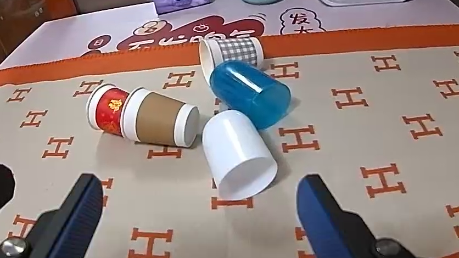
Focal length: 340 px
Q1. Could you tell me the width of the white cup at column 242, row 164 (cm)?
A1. About 6.3 cm.

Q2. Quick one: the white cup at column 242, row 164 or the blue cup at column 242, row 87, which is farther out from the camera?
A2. The blue cup.

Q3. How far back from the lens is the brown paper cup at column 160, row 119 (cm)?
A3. About 40.8 cm.

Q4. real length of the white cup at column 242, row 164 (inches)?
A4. About 3.9 in.

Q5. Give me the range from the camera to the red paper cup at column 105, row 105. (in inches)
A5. About 17.2 in.

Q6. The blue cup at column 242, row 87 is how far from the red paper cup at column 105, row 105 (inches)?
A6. About 7.2 in.

